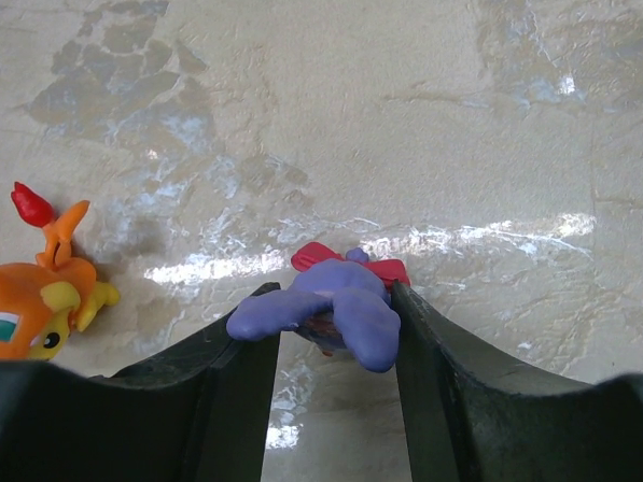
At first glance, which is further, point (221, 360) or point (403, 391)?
point (403, 391)

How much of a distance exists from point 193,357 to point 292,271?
9.8 centimetres

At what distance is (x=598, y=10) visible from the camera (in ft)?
0.571

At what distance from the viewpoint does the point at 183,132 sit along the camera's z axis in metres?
0.203

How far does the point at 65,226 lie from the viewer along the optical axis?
0.544 ft

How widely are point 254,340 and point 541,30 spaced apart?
17.6 centimetres

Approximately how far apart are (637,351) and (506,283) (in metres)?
0.052

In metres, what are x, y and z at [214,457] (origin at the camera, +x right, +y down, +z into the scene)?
(-0.019, 0.039, 0.075)

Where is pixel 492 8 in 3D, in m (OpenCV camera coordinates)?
(0.076, -0.103, 0.183)

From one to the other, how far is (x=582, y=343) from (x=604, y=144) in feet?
0.262

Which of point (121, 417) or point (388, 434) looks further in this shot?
point (388, 434)

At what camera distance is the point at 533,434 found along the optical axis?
48 mm

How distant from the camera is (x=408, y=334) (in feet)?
0.370

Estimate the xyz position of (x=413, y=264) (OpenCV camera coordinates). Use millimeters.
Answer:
(37, 9, 172)

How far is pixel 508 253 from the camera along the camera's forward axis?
165mm

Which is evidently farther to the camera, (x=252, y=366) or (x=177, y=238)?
(x=177, y=238)

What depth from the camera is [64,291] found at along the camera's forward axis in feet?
0.521

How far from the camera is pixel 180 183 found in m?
0.199

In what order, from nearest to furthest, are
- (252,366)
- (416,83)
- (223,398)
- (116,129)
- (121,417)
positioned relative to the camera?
1. (121,417)
2. (223,398)
3. (252,366)
4. (416,83)
5. (116,129)

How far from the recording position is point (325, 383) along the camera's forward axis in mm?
171

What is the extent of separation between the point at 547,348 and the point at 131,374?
0.146 m

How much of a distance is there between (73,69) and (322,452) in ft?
0.731

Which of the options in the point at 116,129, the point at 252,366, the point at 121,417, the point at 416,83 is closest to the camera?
the point at 121,417
